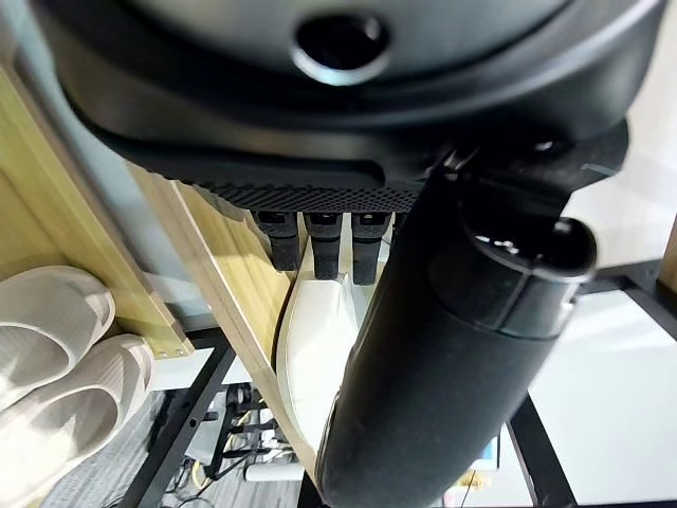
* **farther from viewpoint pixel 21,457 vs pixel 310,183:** pixel 21,457
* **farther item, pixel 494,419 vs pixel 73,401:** pixel 73,401
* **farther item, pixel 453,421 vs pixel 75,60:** pixel 453,421
